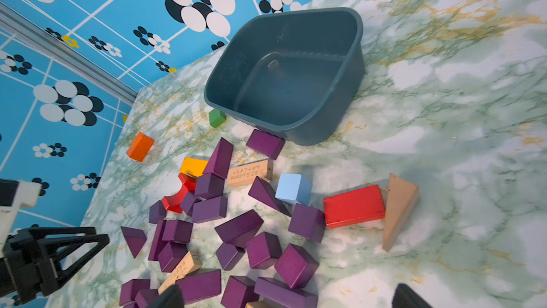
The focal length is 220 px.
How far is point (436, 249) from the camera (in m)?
0.19
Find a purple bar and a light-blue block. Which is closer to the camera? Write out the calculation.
Purple bar: pixel (299, 300), depth ≈ 20.6 cm
Light-blue block: pixel (294, 185), depth ≈ 25.6 cm
Compare the depths: 20.6 < 25.6
Closer: purple bar
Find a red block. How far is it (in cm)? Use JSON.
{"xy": [353, 207], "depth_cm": 22.8}
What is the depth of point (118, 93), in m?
0.72
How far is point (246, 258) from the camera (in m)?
0.29
